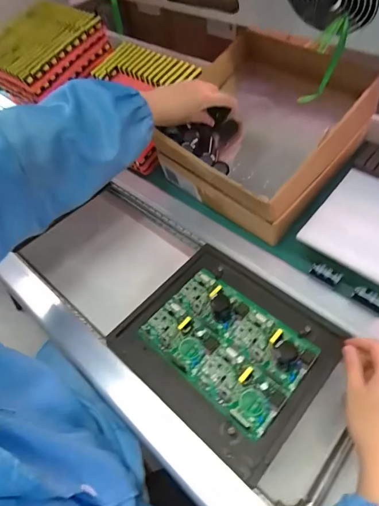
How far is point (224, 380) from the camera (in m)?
0.461
